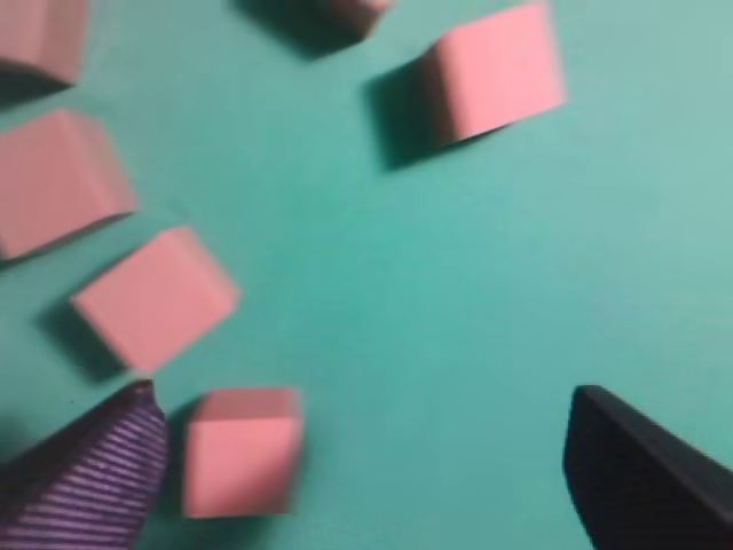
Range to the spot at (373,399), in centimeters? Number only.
20.0
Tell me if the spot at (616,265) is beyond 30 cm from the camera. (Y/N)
N
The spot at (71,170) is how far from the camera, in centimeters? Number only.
14.9
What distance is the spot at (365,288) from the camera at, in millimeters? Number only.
194
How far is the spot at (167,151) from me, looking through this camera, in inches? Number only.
7.1
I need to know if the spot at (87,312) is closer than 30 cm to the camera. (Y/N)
Y
